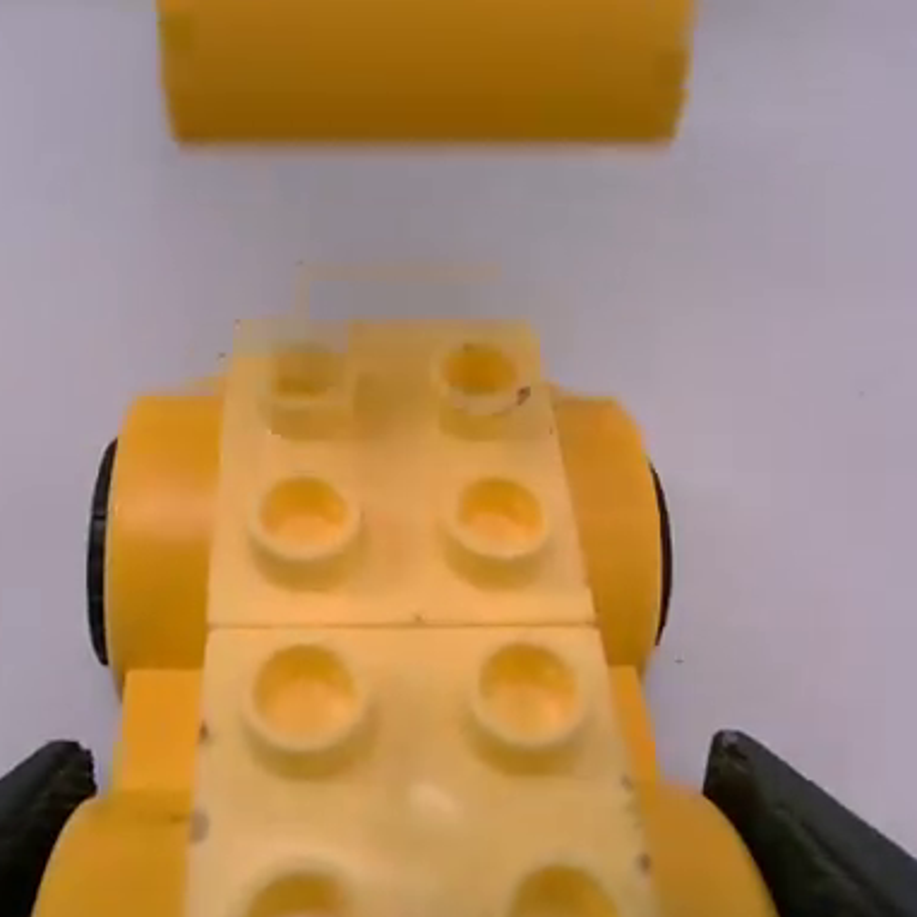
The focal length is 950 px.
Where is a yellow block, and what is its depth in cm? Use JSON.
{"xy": [416, 829], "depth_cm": 6.4}
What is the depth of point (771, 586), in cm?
12.8
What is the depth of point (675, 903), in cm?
6.8
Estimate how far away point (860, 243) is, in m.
0.18
